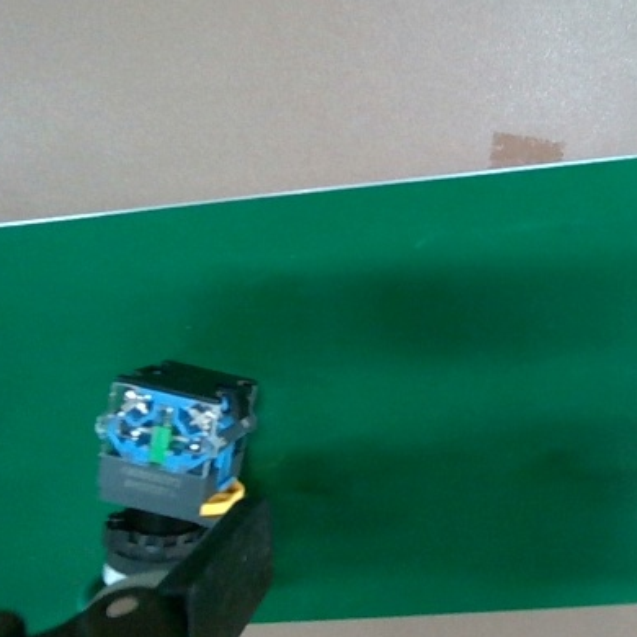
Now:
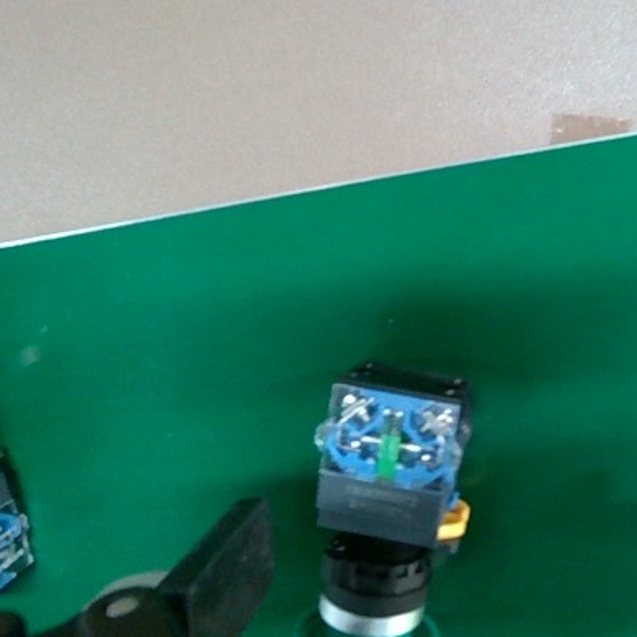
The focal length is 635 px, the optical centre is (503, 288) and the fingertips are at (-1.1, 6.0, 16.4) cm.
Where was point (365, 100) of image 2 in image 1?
[324, 108]
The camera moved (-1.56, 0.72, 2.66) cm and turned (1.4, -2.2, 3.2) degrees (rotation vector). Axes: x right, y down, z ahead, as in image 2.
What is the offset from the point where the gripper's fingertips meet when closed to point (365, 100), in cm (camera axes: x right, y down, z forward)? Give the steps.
Match in image 1: (324, 108)
Lens distortion: small
With the camera's turn undone = (324, 108) rotated by (-1.4, 2.2, -3.2) degrees = (342, 136)
Shift in y = 136 − 100 = 36 px
Pixels from centre = 136 − 288 = -152 px
Depth = (focal length × move down − pixels from centre × move ahead) / shift = (635 × 0.72 − (-152) × 2.66) / 36 = (457.2 − (-404.32)) / 36 = 861.52 / 36 = 23.9 cm
Right of the camera = (x − centre x) × depth / focal length = (365 − 503) × 23.9 / 635 = -5.2 cm
Down from the camera = (y − centre y) × depth / focal length = (100 − 288) × 23.9 / 635 = -7.1 cm
From the fingertips = (right, down, depth) − fingertips = (-5.2, -7.1, 23.9) − (-1.1, 6.0, 16.4) = (-4.1, -13.1, 7.5) cm
Would closing now pinch that exact spot? no
